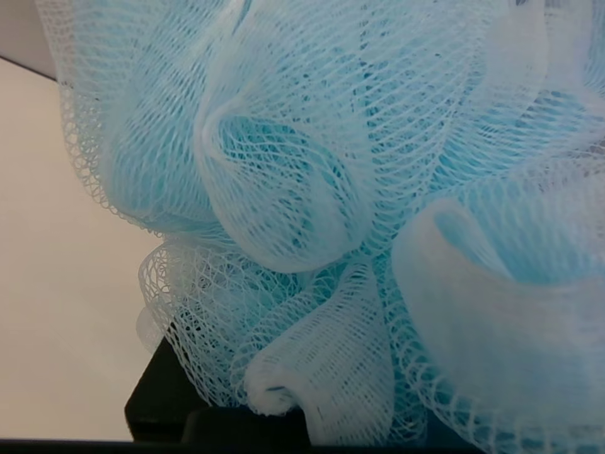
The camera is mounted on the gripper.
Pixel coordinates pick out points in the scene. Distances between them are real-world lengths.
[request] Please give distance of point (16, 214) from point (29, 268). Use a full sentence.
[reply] The actual distance between point (16, 214) and point (29, 268) is close to 4.4 cm.
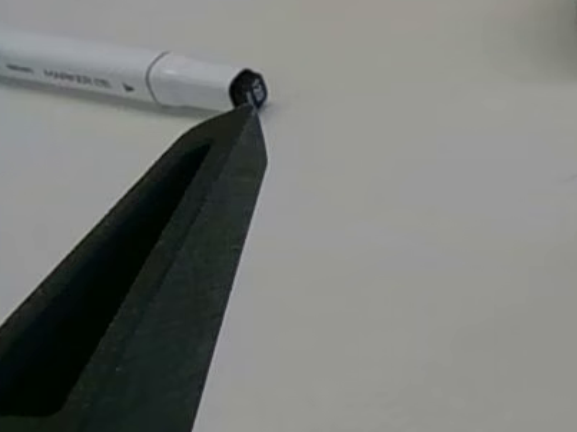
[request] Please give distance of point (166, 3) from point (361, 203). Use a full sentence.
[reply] The actual distance between point (166, 3) and point (361, 203) is close to 15.9 cm.
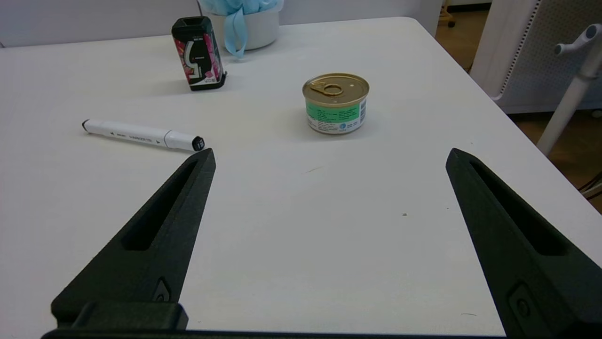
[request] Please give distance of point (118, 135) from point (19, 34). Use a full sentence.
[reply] The actual distance between point (118, 135) and point (19, 34) is close to 48.3 cm.
